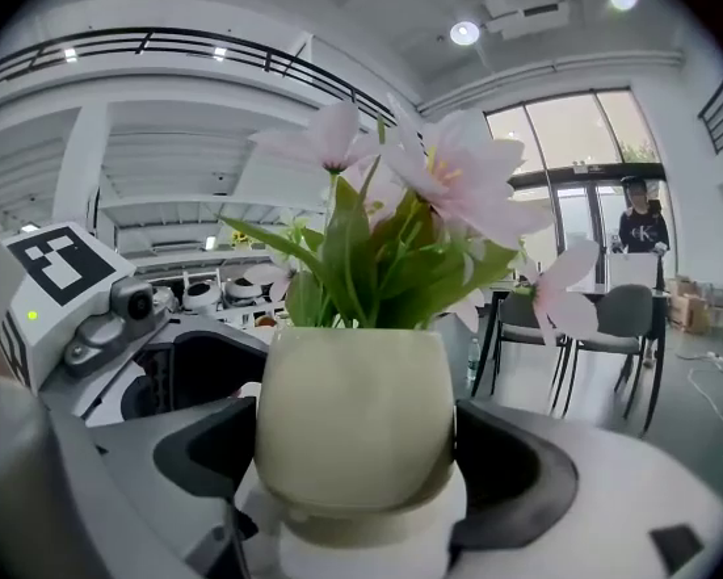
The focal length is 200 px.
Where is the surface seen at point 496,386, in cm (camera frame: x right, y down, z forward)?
(101.8, 70.8, 121.2)

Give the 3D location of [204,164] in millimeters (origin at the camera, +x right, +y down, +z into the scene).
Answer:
(-2063, -1703, 1973)

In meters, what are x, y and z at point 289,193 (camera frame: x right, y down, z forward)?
(-1.306, -1.773, 3.334)

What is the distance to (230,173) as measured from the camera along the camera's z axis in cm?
237.5

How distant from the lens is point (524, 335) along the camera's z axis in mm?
1040

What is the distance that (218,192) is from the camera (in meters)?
2.692

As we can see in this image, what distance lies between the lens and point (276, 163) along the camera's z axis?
7.775 ft

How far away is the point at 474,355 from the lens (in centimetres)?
141.3

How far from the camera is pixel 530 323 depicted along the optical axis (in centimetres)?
95.4

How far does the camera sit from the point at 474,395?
1143 millimetres

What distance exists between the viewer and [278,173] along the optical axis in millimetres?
2651

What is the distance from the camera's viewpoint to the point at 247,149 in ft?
6.618
